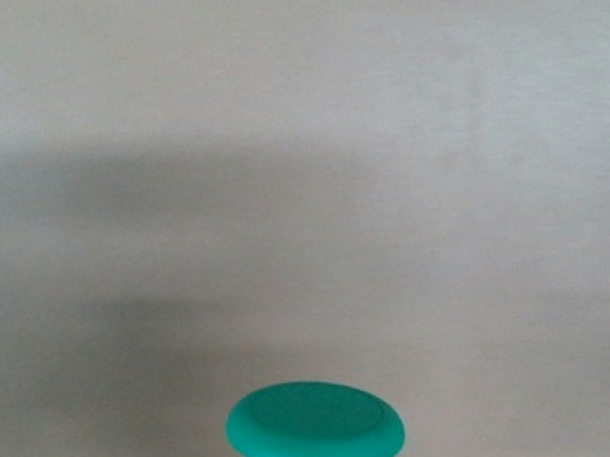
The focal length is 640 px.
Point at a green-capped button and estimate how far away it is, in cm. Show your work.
Location: (316, 433)
Opposite edges: (227, 433), (403, 433)
Span in pixels = 403 − 227 = 176 px
Real span ≈ 3.7 cm
Distance from the camera = focal length × real span ÷ span in pixels = 640 × 3.7 ÷ 176 = 13.5 cm
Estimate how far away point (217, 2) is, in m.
0.264
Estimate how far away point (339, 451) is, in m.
0.126
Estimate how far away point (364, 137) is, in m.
0.279
